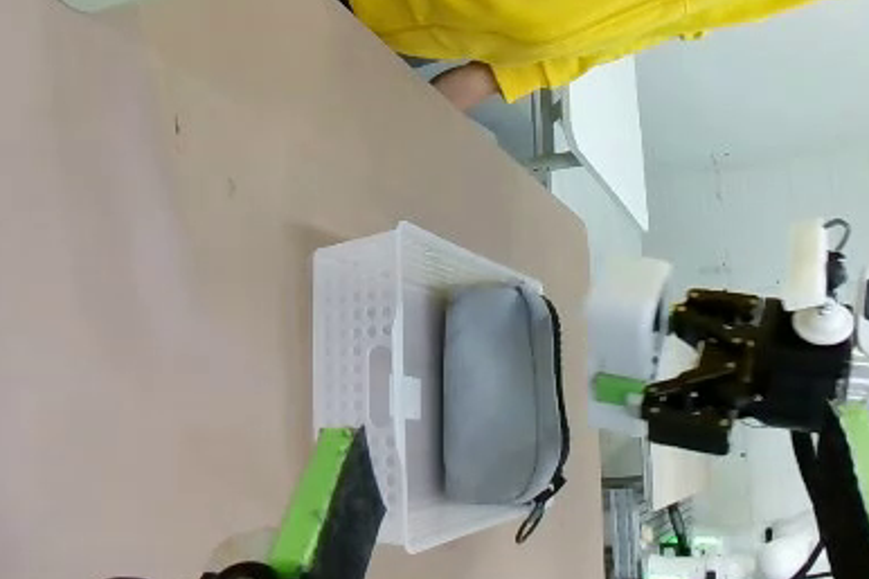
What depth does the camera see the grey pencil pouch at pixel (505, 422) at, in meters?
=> 0.64 meters.
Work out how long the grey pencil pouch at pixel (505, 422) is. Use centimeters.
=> 18 centimeters.
